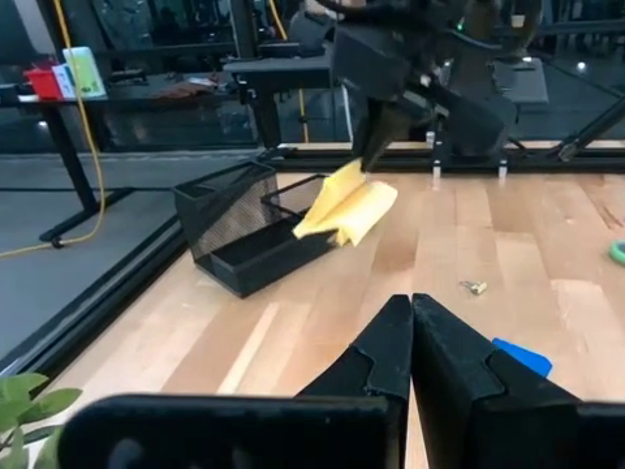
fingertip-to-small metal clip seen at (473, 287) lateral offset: right: 9.3 cm
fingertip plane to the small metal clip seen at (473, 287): 29.4 cm
